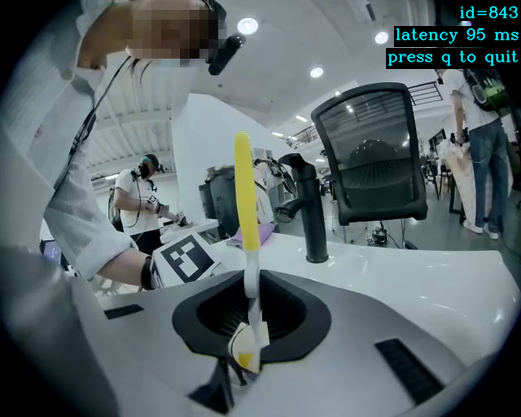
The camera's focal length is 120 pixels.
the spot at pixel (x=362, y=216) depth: 483 millimeters
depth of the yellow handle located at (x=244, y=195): 95 millimeters
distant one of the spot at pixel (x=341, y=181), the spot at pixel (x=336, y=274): the spot at pixel (x=341, y=181)
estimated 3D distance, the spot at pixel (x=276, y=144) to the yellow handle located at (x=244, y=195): 4157 millimeters
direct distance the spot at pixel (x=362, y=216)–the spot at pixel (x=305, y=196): 515 millimeters
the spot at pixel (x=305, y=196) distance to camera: 195 millimeters
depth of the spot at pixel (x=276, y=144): 3661 millimeters
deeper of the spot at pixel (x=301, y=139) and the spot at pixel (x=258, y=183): the spot at pixel (x=301, y=139)
